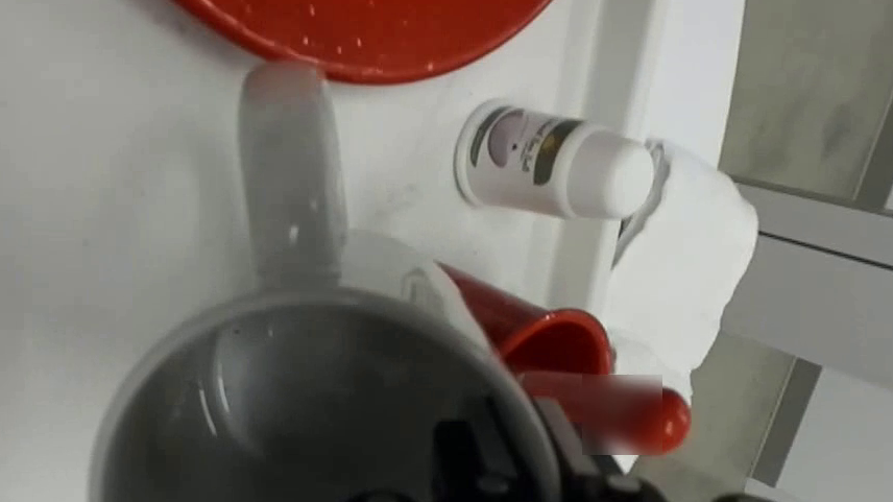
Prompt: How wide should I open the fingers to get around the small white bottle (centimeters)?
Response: Approx. 3.5 cm

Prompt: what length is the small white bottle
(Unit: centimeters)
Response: Approx. 7.8 cm

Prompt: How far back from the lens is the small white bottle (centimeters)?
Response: Approx. 28.3 cm

